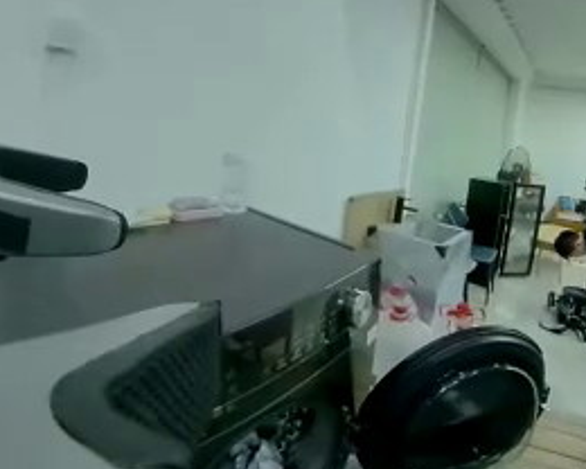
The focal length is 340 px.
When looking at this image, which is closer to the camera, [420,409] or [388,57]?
[420,409]

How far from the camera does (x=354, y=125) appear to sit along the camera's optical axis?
1733mm

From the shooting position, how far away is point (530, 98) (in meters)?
4.424

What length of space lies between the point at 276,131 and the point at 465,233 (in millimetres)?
1318

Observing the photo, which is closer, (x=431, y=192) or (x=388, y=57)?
(x=388, y=57)

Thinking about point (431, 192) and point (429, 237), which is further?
point (431, 192)

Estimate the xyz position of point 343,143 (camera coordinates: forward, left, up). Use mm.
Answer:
(1712, -249, 468)

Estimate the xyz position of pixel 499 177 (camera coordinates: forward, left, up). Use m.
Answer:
(3.210, -2.231, 0.563)

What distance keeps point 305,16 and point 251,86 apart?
41.1 centimetres

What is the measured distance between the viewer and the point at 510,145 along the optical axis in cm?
437.1

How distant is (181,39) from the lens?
1008 millimetres

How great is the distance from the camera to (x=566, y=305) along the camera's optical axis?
7.466 ft

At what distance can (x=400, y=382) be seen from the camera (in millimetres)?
626

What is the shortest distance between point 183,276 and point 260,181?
0.950 meters

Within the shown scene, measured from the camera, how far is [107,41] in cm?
87.7

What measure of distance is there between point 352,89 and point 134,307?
154.5cm

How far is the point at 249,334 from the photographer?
42.0cm

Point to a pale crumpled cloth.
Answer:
(253, 467)
